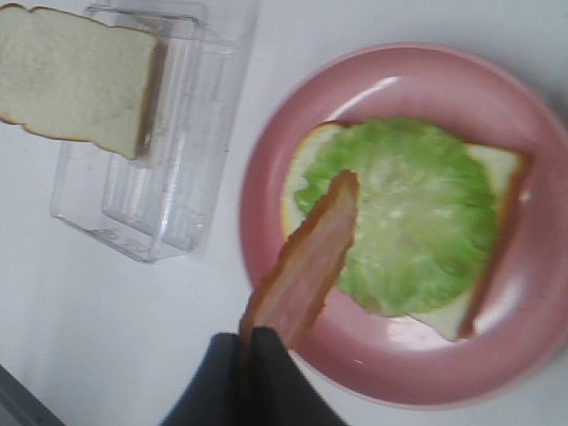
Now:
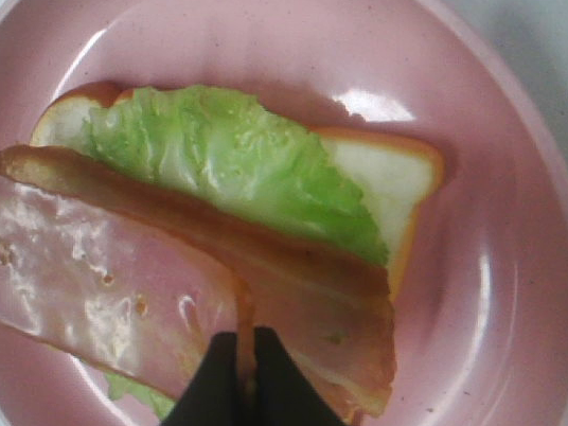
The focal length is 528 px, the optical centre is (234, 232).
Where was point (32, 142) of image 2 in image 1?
[300, 146]
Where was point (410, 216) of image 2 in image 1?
[507, 181]
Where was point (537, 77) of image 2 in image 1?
out of view
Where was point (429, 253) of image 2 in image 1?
[518, 211]
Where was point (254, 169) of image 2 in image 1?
[425, 155]
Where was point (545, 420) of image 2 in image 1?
out of view
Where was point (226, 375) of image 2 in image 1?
on the gripper
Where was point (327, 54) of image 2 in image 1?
[468, 107]
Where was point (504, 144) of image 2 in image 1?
[557, 147]
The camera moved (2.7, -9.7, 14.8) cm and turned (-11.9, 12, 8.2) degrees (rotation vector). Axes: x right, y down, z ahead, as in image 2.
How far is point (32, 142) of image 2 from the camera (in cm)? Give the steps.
Match in image 1: (300, 146)
Lens distortion: small
Without the rotation = (300, 146) rotated by (11.9, -12, -8.2) degrees = (168, 27)
Disparity in x = 168 - 32 = 136 px
Pixels from centre = 168 - 234 = -66 px
Depth = (focal length × move right - pixels from centre × move ahead) / disparity = (528 × 2.7 - (-66) × 14.8) / 136 = (1425.6 - (-976.8)) / 136 = 2402.4 / 136 = 17.7 cm
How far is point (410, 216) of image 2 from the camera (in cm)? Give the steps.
Match in image 1: (507, 181)
Lens distortion: small
Without the rotation = (507, 181) rotated by (11.9, -12, -8.2) degrees = (371, 45)
Disparity in y = 45 - 216 = -171 px
Pixels from centre = 45 - 232 = -187 px
Depth = (focal length × move down - pixels from centre × move ahead) / disparity = (528 × (-9.7) - (-187) × 14.8) / (-171) = (-5121.6 - (-2767.6)) / (-171) = -2354 / (-171) = 13.8 cm
